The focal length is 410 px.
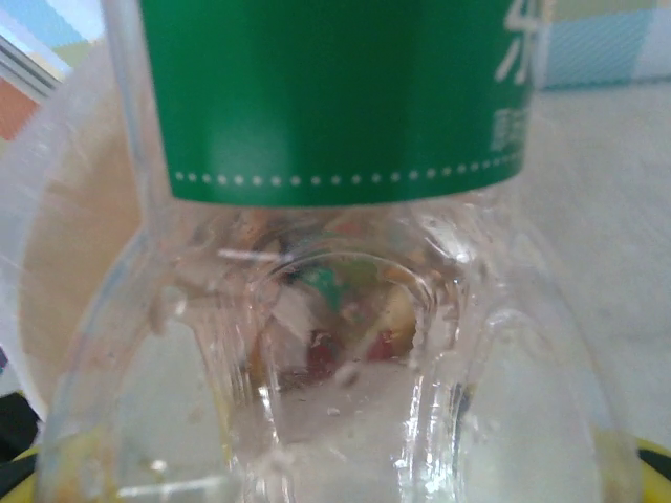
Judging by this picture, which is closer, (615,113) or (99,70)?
(99,70)

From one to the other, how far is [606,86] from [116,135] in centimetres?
50.6

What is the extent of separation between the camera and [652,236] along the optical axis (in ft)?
1.27

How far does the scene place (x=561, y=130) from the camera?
459 mm

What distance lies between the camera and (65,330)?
0.716 feet

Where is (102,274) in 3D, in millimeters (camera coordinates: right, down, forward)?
(-144, 13, 259)

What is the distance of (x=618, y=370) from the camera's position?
1.169 feet

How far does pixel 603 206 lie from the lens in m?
0.41

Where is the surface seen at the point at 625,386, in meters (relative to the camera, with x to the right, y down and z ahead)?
(0.253, 0.114, 0.350)

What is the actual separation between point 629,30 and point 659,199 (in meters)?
0.18

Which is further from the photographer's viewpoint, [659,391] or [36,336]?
[659,391]

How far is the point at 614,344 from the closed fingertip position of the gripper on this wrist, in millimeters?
373

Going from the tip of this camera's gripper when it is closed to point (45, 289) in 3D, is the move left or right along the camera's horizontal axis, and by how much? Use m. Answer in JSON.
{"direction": "left", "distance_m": 0.157}

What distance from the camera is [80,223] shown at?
0.26m

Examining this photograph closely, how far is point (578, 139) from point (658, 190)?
0.09 m

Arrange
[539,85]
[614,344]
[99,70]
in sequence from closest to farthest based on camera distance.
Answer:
[99,70] → [614,344] → [539,85]

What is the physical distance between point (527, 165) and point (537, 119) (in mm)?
62

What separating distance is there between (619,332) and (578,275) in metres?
0.06

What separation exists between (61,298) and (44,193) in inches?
2.58

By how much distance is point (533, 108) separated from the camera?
48.3 cm

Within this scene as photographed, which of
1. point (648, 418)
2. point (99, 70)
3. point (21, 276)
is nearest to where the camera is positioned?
point (21, 276)

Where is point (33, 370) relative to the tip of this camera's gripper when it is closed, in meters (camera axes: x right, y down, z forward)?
(-0.142, 0.020, 0.099)

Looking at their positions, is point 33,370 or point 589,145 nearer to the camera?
point 33,370

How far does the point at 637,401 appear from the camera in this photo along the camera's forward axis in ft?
1.12

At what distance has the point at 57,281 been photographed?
0.23 meters

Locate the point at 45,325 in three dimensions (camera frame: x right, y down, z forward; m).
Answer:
(-0.148, 0.038, 0.213)

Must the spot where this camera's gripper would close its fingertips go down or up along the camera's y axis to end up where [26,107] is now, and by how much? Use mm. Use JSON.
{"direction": "up", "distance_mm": 284}
